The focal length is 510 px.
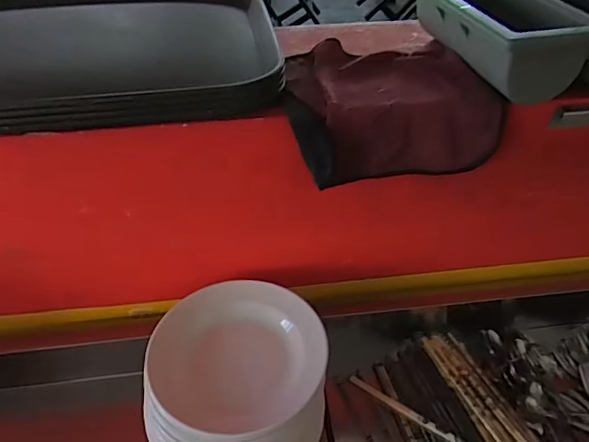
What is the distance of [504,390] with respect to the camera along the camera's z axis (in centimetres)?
75.4

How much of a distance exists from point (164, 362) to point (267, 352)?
130 mm

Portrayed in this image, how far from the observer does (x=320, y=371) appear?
631mm

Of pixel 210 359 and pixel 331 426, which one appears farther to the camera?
pixel 331 426

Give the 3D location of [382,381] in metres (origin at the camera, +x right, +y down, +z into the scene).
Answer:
(0.135, 0.248, 0.787)

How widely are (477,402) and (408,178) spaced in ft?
1.11

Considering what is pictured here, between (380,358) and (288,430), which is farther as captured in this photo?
(380,358)

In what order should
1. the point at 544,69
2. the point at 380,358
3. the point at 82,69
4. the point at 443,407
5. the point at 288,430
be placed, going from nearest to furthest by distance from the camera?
the point at 544,69
the point at 288,430
the point at 443,407
the point at 380,358
the point at 82,69

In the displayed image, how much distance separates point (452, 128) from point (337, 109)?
14.8 cm

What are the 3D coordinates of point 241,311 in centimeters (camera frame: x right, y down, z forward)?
(-7.0, 11.9, 67.2)

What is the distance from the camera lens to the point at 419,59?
2.213 feet

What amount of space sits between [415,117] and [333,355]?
41.6 centimetres

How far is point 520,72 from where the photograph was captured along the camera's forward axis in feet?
1.82

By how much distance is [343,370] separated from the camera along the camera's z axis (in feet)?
2.67

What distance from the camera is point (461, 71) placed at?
0.65 meters

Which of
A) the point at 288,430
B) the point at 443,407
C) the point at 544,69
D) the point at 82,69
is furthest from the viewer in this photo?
the point at 82,69

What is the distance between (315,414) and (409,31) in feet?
1.96

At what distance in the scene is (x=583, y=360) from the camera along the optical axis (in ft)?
2.56

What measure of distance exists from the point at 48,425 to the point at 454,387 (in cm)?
62.5

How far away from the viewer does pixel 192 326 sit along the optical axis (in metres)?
0.66

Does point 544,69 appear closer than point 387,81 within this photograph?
Yes

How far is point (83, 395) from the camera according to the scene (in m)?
0.81

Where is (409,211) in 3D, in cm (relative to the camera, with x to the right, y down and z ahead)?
(17.2, -1.4, 76.7)
